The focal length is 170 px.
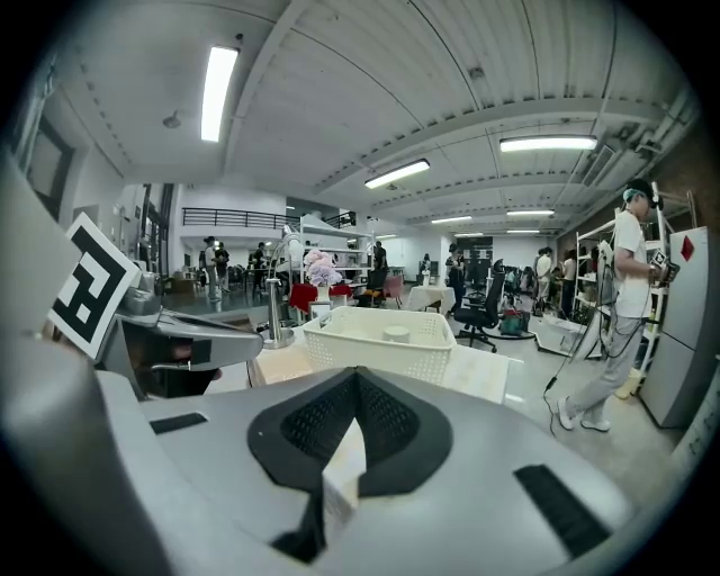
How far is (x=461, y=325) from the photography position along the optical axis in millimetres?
2687

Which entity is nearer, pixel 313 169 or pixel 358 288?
pixel 313 169

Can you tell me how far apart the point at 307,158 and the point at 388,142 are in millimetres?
1368

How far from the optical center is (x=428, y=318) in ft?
1.71

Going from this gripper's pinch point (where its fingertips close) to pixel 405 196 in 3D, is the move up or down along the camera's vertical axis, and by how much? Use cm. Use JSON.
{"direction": "up", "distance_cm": 238.4}

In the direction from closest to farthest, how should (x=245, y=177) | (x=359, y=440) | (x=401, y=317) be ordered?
(x=359, y=440) < (x=401, y=317) < (x=245, y=177)

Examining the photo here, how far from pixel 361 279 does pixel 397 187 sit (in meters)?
2.29

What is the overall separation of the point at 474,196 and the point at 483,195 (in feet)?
0.71

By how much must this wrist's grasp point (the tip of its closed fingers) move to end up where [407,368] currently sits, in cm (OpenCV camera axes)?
(10.6, 11.5, 21.7)

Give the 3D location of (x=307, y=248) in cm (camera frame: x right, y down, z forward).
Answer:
(-103.8, -77.9, 325.3)

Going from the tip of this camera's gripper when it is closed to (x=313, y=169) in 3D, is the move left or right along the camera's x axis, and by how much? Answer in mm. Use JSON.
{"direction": "left", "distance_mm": 877}

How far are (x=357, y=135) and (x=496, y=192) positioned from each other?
3302mm

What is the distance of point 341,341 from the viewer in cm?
36.3

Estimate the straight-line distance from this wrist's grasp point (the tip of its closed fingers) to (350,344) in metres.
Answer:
0.26

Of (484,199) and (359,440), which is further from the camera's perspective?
(484,199)

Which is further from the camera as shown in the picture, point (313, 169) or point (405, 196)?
point (405, 196)

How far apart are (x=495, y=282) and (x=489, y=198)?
2.98 metres

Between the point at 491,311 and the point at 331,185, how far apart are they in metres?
3.50

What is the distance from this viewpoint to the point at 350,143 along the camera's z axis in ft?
6.82

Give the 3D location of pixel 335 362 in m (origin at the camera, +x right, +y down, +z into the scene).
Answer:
(-0.057, 0.179, 0.380)

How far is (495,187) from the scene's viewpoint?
252.6 centimetres

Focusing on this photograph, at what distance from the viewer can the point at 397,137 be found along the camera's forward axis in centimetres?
190.2

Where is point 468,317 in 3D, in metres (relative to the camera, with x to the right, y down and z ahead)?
(1.375, 0.389, 1.922)

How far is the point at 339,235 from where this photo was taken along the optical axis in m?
4.05

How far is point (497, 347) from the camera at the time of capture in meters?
1.93

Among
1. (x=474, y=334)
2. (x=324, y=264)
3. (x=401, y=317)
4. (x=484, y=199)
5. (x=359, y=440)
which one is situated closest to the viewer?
(x=359, y=440)

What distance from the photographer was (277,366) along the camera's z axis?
0.46 m
